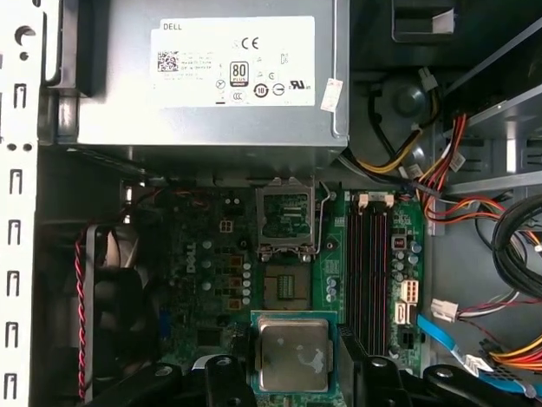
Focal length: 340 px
So how far away from us is the cpu at (292, 354) in this picture? Use millimetres. Tell me briefly.

Depth: 149mm.

camera distance: the grey power supply at (210, 72) less than the surface at (252, 290)? Yes or no?

yes

Depth to the surface at (122, 260), please. Use millimetres. Tell me briefly.

Estimated at 226mm.

How far away from the viewer does the surface at (384, 332) sit? Use millimetres. Tell me briefly.

That's 289mm.

what depth is the socket at (287, 285) at
Use millimetres. Tell me briefly.

Somewhere near 295mm.

camera to the surface at (460, 275) distance pls
Use millimetres. Tell me briefly.

About 305mm.

